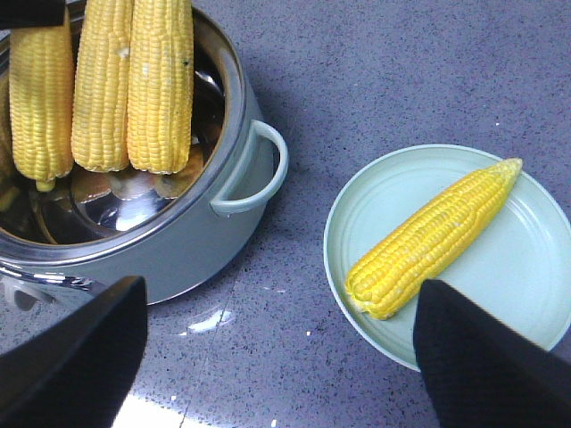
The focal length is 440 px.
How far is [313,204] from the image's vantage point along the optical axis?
42.5cm

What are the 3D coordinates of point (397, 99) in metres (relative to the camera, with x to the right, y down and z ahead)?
(0.117, -0.106, 0.468)

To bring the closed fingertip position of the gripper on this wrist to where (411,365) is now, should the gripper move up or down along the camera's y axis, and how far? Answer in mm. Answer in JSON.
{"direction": "down", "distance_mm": 91}

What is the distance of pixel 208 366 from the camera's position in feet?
1.22

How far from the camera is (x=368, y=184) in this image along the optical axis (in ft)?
1.33

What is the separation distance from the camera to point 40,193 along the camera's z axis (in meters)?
0.40

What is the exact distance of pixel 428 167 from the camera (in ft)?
1.34

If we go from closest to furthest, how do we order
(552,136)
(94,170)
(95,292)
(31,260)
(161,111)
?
1. (31,260)
2. (95,292)
3. (161,111)
4. (94,170)
5. (552,136)

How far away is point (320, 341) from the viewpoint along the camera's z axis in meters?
0.37

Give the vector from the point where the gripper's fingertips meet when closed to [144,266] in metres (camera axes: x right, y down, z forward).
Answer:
(-0.097, 0.016, 0.186)

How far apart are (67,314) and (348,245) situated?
0.855 ft

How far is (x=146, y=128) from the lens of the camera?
13.77 inches

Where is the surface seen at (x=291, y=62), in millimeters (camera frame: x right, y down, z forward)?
(6, -157, 505)

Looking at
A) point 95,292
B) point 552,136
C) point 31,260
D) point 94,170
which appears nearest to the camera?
point 31,260

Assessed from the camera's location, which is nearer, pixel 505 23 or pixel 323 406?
pixel 323 406

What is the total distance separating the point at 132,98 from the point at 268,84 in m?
0.18

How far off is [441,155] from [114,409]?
36.5 cm

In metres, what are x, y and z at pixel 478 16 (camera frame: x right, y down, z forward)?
(0.217, -0.208, 0.505)

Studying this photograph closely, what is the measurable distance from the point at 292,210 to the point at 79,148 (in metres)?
0.19

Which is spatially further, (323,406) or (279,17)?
(279,17)

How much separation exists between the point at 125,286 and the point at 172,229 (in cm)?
18.8

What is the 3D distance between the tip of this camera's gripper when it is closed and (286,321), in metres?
0.27

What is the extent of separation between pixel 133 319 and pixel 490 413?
80 millimetres

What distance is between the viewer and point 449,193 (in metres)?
0.36

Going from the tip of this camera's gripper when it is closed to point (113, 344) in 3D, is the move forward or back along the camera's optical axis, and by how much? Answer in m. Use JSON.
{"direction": "back", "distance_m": 0.023}

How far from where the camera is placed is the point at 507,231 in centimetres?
37.9

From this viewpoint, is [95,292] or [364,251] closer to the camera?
[95,292]
